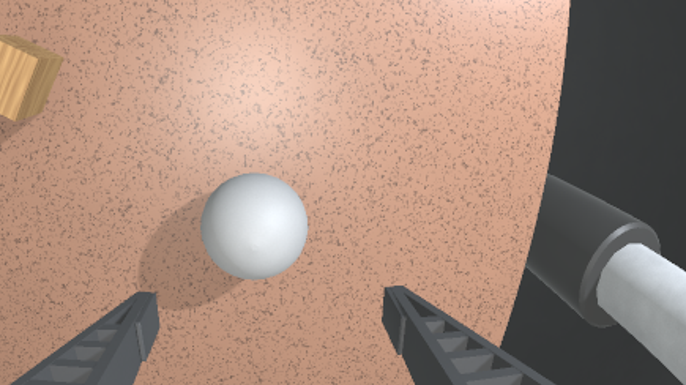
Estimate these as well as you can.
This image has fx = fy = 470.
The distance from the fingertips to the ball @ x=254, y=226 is 3 inches.
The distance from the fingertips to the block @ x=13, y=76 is 7 inches.
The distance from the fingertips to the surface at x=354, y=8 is 7 inches.
